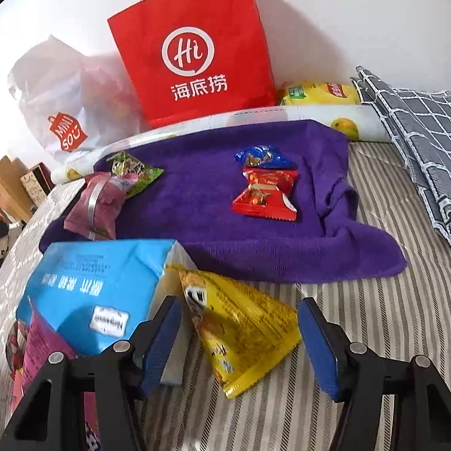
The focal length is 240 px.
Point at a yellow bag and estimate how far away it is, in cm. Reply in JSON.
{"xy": [248, 330], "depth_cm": 12.0}
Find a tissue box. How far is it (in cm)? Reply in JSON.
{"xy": [92, 290], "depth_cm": 12.3}
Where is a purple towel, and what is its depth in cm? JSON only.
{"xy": [326, 245], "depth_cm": 14.1}
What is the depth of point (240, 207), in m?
0.204
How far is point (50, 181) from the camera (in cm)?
63.9
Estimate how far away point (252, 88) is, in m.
0.292
